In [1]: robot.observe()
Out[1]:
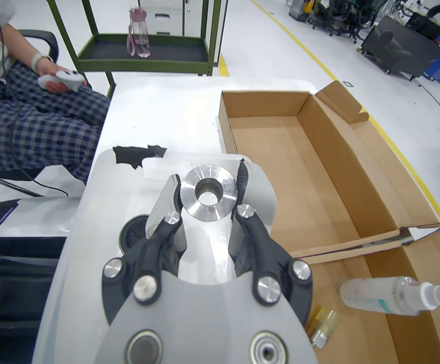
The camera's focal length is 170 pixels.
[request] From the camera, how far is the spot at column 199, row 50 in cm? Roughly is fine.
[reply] Maybe 99cm.
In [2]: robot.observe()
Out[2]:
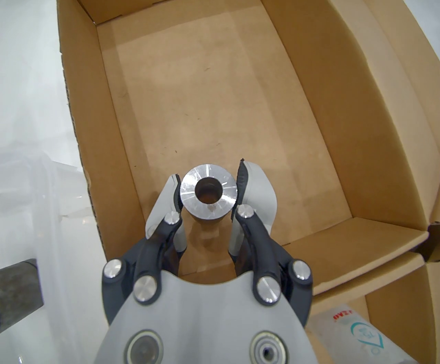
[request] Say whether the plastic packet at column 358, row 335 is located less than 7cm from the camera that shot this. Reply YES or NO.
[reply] NO.
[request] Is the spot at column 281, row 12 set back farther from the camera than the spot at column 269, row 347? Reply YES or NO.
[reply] YES.
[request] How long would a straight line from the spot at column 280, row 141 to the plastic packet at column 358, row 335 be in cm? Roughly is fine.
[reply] Around 16cm.
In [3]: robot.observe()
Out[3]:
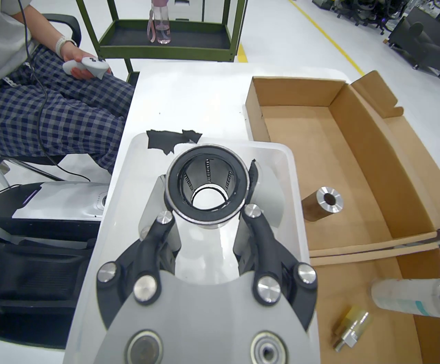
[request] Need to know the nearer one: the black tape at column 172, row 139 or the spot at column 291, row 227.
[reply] It looks like the spot at column 291, row 227 is nearer.
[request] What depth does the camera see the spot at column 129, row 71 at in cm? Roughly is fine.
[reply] Looks like 113cm.
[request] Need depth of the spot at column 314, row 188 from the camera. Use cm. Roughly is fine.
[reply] The depth is 28cm.
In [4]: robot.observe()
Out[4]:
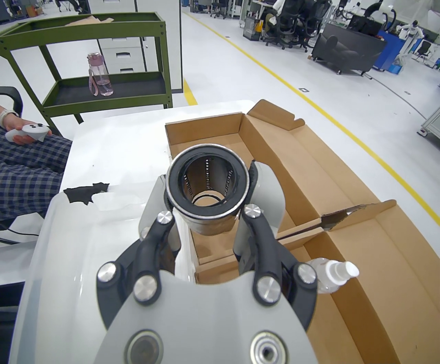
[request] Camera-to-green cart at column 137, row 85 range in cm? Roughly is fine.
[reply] It's roughly 105cm from the lens.
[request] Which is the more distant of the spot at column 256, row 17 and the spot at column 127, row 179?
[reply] The spot at column 256, row 17 is deeper.
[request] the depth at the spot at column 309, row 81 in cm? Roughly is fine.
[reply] It's 238cm away.
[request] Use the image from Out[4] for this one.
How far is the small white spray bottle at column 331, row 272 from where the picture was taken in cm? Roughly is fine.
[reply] The depth is 17cm.
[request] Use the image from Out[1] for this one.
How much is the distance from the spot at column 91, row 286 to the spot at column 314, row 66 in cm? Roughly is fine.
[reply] 285cm
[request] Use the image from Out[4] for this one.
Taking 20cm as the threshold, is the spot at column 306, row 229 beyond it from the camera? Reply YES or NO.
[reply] YES.
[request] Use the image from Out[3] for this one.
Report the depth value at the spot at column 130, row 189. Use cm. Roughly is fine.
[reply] About 21cm.
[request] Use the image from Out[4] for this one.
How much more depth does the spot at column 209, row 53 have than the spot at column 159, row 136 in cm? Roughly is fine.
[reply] Looks like 233cm.
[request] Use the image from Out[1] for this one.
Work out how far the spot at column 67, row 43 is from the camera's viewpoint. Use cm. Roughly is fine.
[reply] Estimated at 67cm.
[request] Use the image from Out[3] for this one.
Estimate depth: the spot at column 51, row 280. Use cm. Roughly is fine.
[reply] The spot at column 51, row 280 sits about 44cm away.
